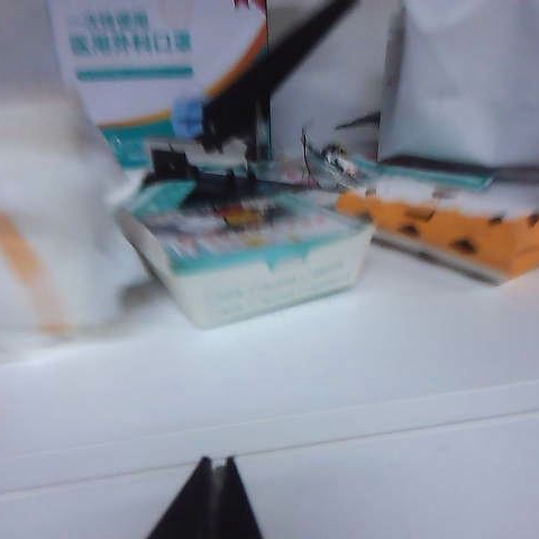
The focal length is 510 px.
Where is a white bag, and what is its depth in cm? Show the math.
Pixel: (16, 257)
Edges: (7, 95), (27, 344)
Size in the image = sqrt((27 - 7)**2 + (344 - 95)**2) = 250 px
Real size ~ 12.1 cm
Distance from the camera = focal length * real size / size in the image = 510 * 12.1 / 250 = 24.7 cm
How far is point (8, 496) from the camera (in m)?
0.209
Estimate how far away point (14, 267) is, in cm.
24.1
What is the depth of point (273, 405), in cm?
22.4
